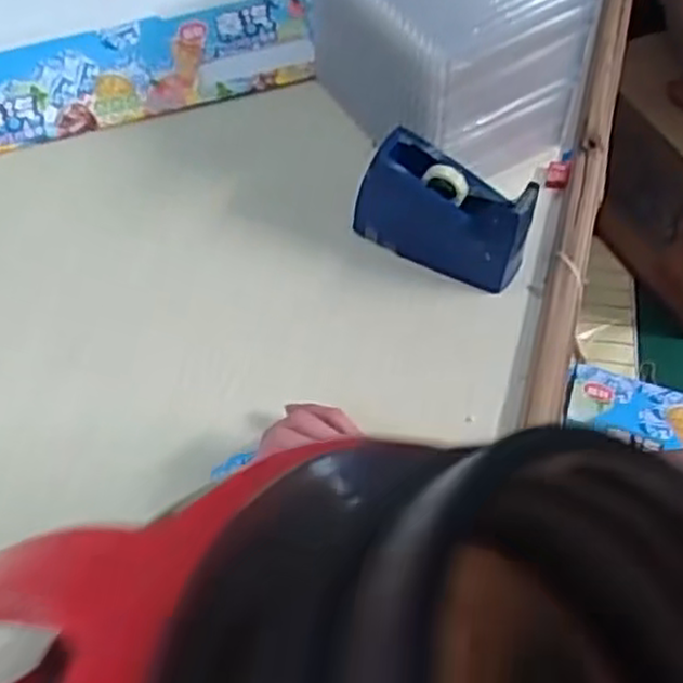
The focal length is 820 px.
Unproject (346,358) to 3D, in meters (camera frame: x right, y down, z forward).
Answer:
(0.004, 0.013, 0.617)

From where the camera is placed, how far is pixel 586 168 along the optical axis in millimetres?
708

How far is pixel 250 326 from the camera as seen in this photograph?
0.630 m

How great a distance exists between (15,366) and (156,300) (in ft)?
0.372

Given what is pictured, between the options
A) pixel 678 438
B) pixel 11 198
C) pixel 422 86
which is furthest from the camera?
pixel 678 438

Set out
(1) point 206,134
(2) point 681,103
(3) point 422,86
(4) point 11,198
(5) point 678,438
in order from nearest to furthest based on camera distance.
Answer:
1. (3) point 422,86
2. (4) point 11,198
3. (1) point 206,134
4. (5) point 678,438
5. (2) point 681,103

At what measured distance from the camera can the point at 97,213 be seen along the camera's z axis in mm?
688

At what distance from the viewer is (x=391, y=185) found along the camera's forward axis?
0.624 m

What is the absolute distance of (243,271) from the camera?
2.171 ft

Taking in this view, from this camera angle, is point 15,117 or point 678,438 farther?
point 678,438

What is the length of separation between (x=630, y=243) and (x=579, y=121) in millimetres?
613

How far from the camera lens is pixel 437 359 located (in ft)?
2.023

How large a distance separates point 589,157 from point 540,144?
0.143 feet

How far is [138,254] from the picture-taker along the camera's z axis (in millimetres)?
657

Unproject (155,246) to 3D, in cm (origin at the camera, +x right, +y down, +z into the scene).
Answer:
(-15.2, -7.8, 67.0)

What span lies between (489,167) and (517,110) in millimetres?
59

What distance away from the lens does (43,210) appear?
0.672m

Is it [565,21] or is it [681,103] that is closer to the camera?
[565,21]

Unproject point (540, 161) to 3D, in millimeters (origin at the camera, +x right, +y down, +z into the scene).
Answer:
(181, -163, 745)

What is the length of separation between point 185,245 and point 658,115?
849mm

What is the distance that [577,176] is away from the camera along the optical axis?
2.319ft

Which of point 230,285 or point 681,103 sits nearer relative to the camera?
point 230,285

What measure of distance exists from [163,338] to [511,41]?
13.19 inches
